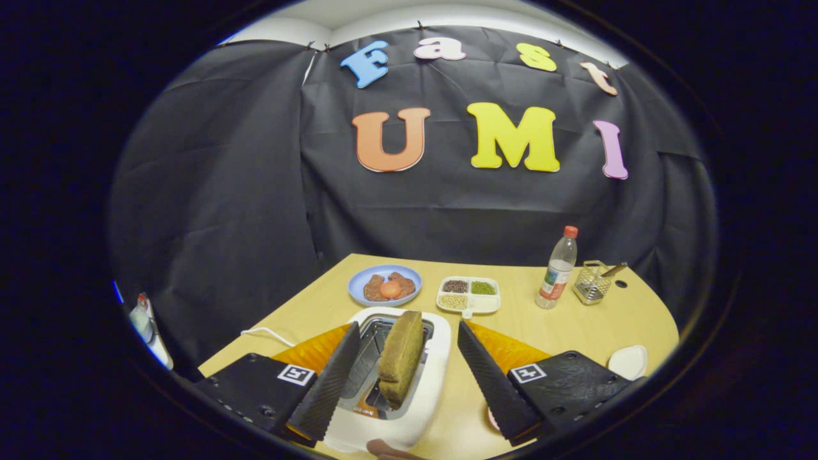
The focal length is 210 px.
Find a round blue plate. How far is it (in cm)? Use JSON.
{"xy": [381, 270], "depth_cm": 62.8}
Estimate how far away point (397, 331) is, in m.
0.137
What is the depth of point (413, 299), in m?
0.515
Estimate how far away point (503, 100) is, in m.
0.574
